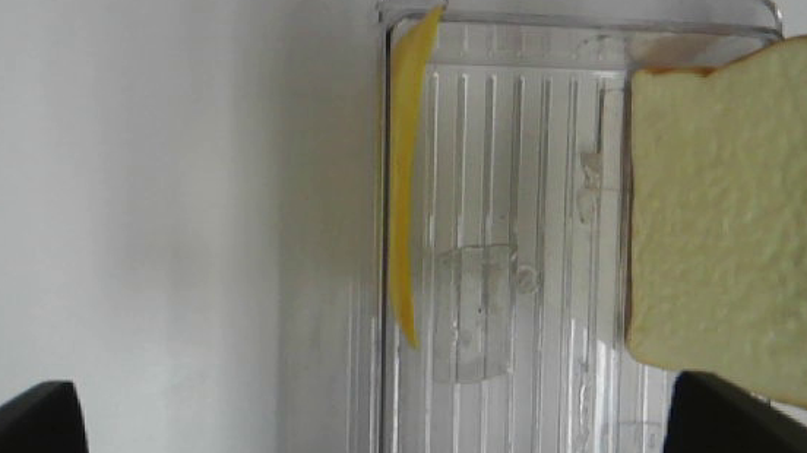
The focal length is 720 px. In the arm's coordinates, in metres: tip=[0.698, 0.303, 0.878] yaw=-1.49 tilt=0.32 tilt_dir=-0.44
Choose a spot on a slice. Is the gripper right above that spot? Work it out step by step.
Slice: pixel (737, 273)
Where the gripper would land: (303, 288)
Gap right in the image: about 0.130 m
Gap up in the image: about 0.014 m
Image right, in the arm's axes = (cos(yaw), sin(yaw)) = (cos(-1.49), sin(-1.49)) = (0.081, -0.997)
Image up, in the arm's axes = (-sin(yaw), cos(yaw)) = (0.997, 0.081)
Move = gap right * image right + gap up * image up = 0.130 * (0.081, -0.997) + 0.014 * (0.997, 0.081) = (0.024, -0.128) m
Target = tip + move = (0.698, 0.303) + (0.024, -0.128) = (0.722, 0.175) m
Distance to move = sqrt(0.024^2 + (-0.128)^2) = 0.130 m
Lined up (within 0.02 m)? 0.130 >= 0.02, so no
